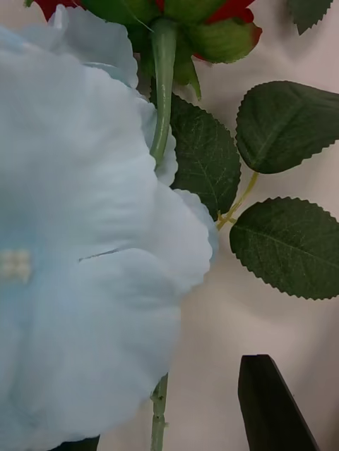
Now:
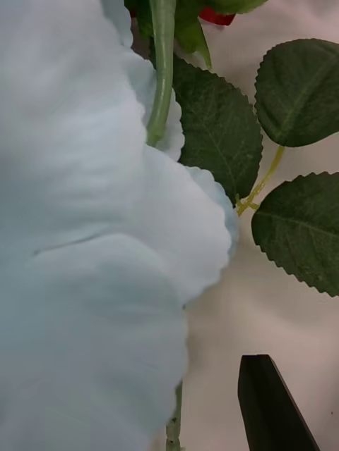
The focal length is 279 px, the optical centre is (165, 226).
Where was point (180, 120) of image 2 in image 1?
[175, 149]
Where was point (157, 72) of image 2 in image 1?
[157, 110]
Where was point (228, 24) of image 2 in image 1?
[216, 62]
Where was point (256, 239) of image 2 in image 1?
[233, 248]
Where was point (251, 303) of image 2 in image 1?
[228, 301]
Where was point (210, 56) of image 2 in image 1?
[200, 88]
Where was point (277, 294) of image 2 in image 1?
[250, 293]
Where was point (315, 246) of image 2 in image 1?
[278, 255]
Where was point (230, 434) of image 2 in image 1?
[207, 414]
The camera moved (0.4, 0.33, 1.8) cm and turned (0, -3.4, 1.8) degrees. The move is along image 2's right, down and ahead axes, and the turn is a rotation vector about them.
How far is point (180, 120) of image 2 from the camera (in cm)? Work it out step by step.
In image 1: (175, 149)
Lens distortion: small
With the camera's turn undone = (175, 149) rotated by (0, 3.4, -1.8) degrees = (189, 148)
Shift in y = 148 - 120 = 28 px
Pixels from centre = 148 - 226 = -78 px
Depth = (focal length × move down - pixels from centre × move ahead) / shift = (279 × 0.33 - (-78) × 1.8) / 28 = (92.07 - (-140.4)) / 28 = 232.47 / 28 = 8.3 cm
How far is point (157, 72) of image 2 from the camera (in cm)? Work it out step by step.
In image 1: (157, 110)
Lens distortion: small
With the camera's turn undone = (157, 110) rotated by (0, 3.4, -1.8) degrees = (170, 110)
Shift in y = 110 - 72 = 38 px
Pixels from centre = 110 - 226 = -116 px
Depth = (focal length × move down - pixels from centre × move ahead) / shift = (279 × 0.33 - (-116) × 1.8) / 38 = (92.07 - (-208.8)) / 38 = 300.87 / 38 = 7.9 cm
